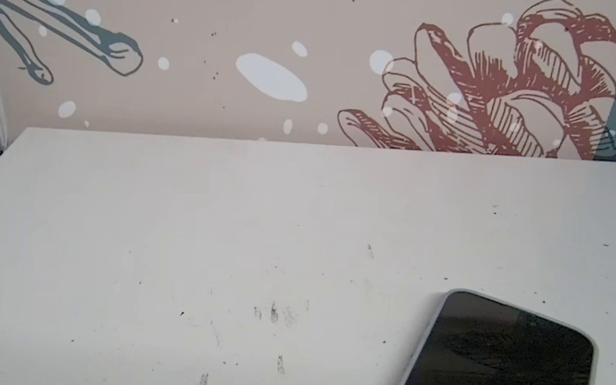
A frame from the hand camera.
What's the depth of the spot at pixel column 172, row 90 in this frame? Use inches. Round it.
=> 19 in
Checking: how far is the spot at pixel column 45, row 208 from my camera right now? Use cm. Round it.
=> 35 cm
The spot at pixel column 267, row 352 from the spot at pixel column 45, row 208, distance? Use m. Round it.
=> 0.20 m
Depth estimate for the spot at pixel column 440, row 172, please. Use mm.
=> 461 mm
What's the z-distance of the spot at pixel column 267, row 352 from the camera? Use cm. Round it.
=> 27 cm
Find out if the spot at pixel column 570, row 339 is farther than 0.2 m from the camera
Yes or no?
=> yes
